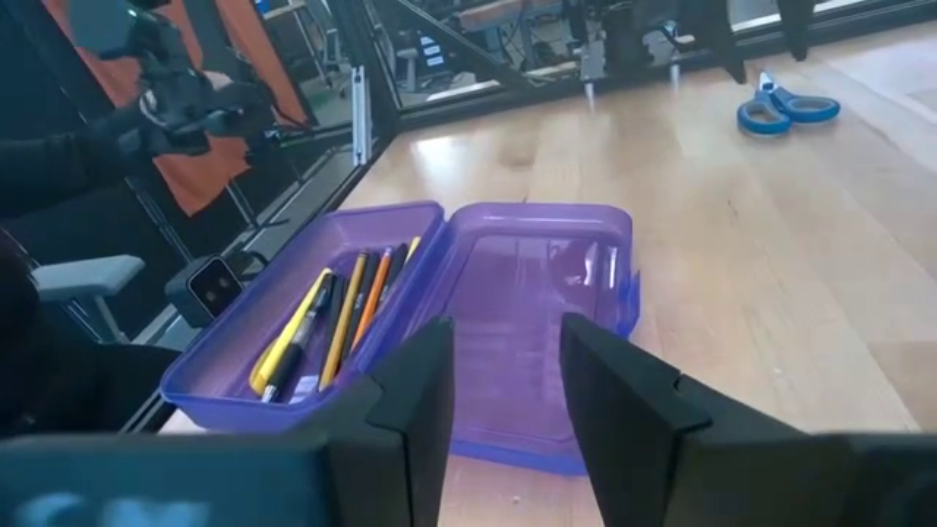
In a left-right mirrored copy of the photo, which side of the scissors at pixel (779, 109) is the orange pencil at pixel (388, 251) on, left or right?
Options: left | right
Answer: right
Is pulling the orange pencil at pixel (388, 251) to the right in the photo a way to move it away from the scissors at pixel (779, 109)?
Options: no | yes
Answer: no
